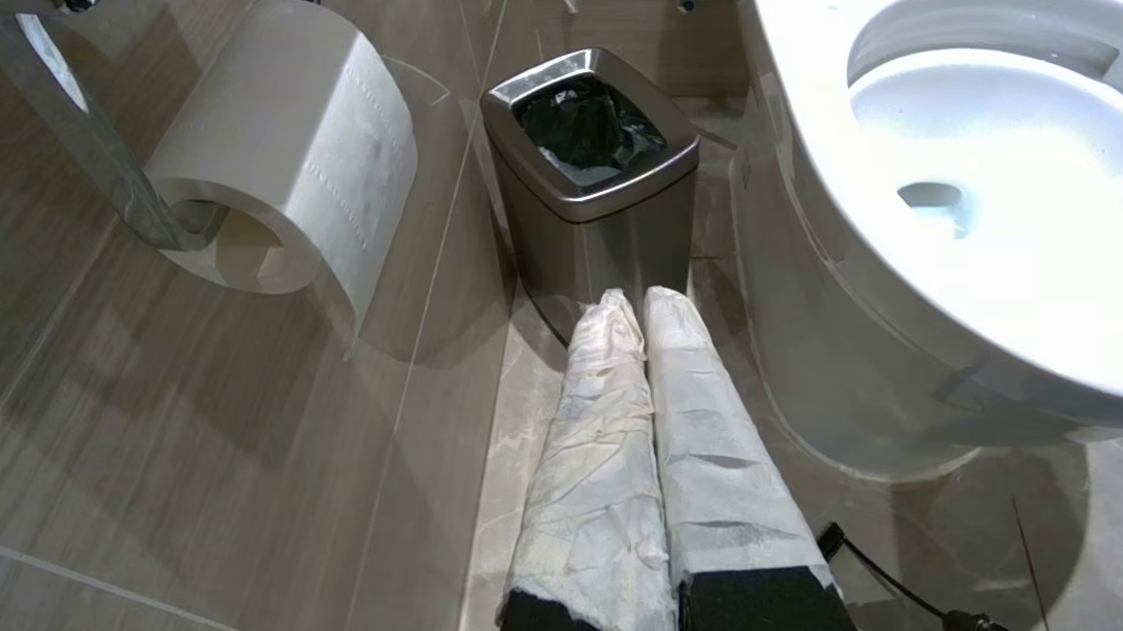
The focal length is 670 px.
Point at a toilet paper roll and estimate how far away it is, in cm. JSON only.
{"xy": [287, 147], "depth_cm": 23.9}
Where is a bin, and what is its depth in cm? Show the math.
Location: (594, 139)
Edges: (507, 212), (697, 168)
Apparent span = sqrt((697 - 507)**2 + (212 - 168)**2) = 195 px
True span ~ 22.1 cm
Depth = focal length * true span / apparent span = 670 * 22.1 / 195 = 75.9 cm
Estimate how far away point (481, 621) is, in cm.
71.7
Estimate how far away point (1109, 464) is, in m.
0.748
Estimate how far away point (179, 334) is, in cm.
31.0
